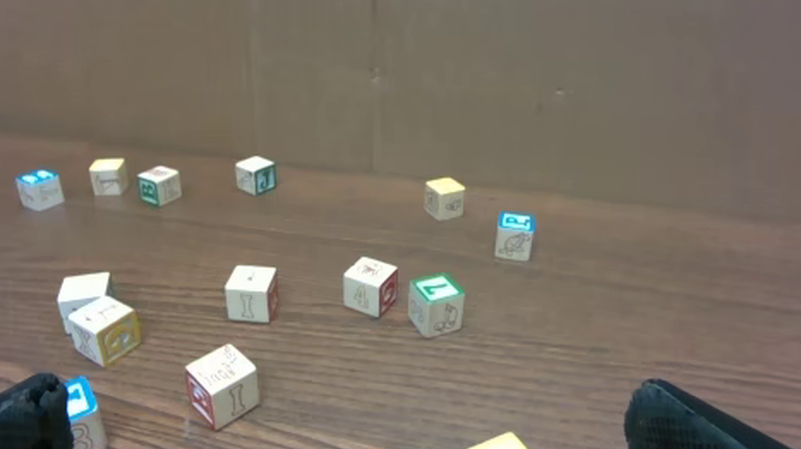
<question>The white cube seen at (223, 389) — depth?</question>
<answer>approximately 30.7 cm</answer>
<question>Range to the pale yellow cube seen at (445, 192)?</question>
<answer>approximately 53.0 cm</answer>
<question>How wide does the hand have to open to take the white cube seen at (223, 389)?</question>
<answer>approximately 4.0 cm</answer>
